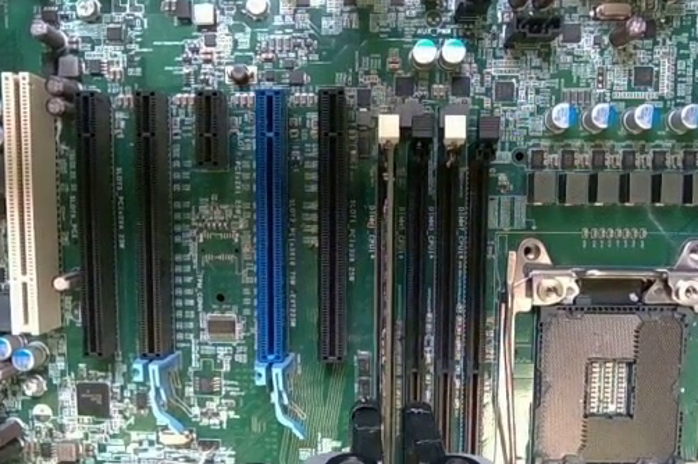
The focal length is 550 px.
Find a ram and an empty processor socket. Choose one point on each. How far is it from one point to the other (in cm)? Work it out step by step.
Ram: at (384, 279), depth: about 18.8 cm
Empty processor socket: at (611, 375), depth: about 18.8 cm
Difference in the image plane: about 8.5 cm
Depth difference = 18.8 - 18.8 = 0.0 cm
Straight-line distance = sqrt(difference in the image plane^2 + depth difference^2) = sqrt(8.5^2 + 0.0^2) = 8.5 cm
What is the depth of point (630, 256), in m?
0.186
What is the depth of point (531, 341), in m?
0.188
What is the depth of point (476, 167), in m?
0.181
